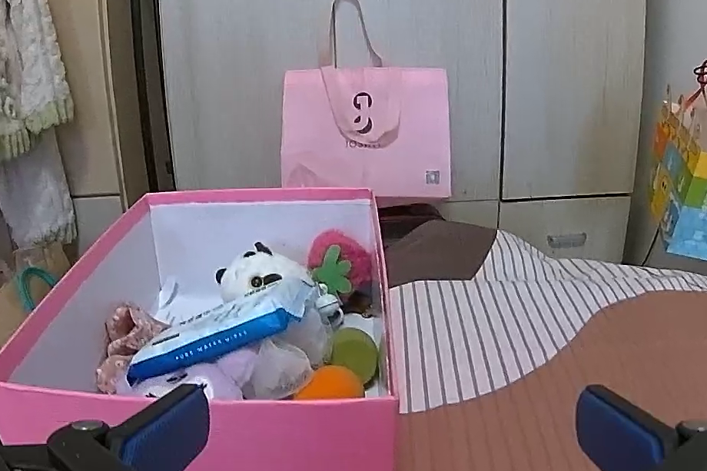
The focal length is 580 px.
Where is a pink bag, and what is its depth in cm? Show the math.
Position in the image: (373, 127)
Edge pixels: (284, 93), (448, 99)
Size in the image = sqrt((448 - 284)**2 + (99 - 93)**2) = 164 px
Physical size ~ 30.8 cm
Distance from the camera = focal length * physical size / size in the image = 580 * 30.8 / 164 = 108.9 cm
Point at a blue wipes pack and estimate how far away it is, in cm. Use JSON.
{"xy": [263, 313], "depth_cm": 33.7}
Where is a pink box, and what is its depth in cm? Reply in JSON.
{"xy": [343, 459], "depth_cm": 23.7}
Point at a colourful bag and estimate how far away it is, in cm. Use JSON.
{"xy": [702, 168], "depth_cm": 81.4}
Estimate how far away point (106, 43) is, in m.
1.103
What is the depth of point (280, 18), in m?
1.043
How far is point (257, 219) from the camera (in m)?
0.483
